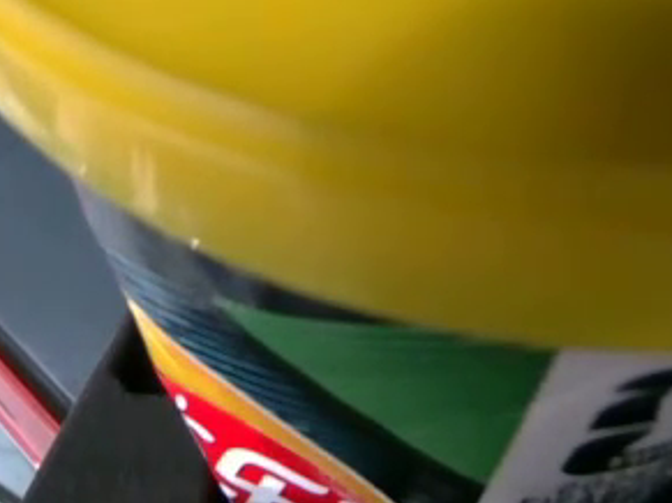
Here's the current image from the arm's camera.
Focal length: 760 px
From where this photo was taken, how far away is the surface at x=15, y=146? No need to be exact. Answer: The depth is 43cm.
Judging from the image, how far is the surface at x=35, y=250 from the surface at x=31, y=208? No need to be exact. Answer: It's about 3cm.
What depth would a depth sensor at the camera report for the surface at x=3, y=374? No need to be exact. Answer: It's roughly 35cm from the lens.
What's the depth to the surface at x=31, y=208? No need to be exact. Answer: Roughly 41cm.
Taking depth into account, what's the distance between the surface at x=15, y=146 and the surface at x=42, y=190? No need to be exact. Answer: That's roughly 4cm.
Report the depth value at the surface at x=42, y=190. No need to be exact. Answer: Depth: 41cm.
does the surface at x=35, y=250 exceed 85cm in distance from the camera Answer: No.
